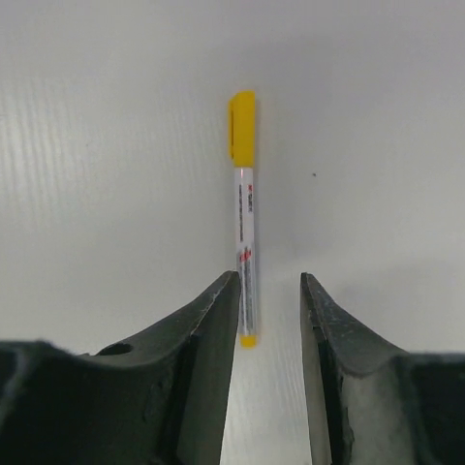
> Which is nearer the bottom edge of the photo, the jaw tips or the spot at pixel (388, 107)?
the jaw tips
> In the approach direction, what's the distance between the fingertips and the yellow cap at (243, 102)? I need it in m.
0.106
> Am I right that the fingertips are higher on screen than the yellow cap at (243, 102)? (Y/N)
N
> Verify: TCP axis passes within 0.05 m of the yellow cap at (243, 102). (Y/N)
Y
